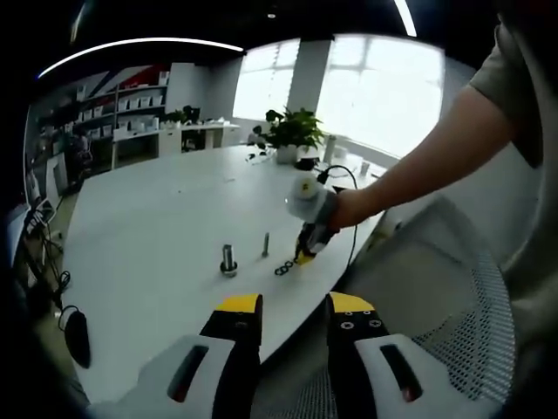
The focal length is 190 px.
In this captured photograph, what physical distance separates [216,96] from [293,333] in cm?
561.8

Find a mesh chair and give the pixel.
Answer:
(453, 297)

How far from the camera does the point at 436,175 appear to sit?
0.188m

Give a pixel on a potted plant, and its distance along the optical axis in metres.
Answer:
[292, 131], 1.000 metres

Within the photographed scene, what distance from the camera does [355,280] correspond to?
35.9 centimetres

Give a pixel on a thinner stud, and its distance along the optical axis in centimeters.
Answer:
(266, 244), 39.0 centimeters

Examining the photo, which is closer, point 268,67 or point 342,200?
point 342,200

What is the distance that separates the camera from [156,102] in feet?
10.864

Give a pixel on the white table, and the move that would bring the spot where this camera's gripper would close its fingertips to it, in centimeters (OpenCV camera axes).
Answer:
(157, 227), offset (-36.3, -1.2, 27.8)

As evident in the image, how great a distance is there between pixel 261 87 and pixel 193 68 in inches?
106.50

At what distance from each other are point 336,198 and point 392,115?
2.560 metres

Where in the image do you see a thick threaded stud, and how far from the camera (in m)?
[228,259], 0.320 m

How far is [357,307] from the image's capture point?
0.086 meters

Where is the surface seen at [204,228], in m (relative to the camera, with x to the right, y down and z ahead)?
(-0.231, 0.040, 0.448)

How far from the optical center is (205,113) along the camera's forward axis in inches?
181.52

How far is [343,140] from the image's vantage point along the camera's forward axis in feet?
8.500

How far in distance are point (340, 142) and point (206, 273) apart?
275.8 centimetres

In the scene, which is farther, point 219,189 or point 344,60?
point 344,60

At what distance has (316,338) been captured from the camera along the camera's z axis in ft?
0.861

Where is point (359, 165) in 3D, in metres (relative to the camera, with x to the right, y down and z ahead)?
(0.627, -0.444, 1.602)

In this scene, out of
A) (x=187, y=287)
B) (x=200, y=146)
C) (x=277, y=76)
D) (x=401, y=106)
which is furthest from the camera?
(x=200, y=146)

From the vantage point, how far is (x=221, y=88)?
3.918 meters
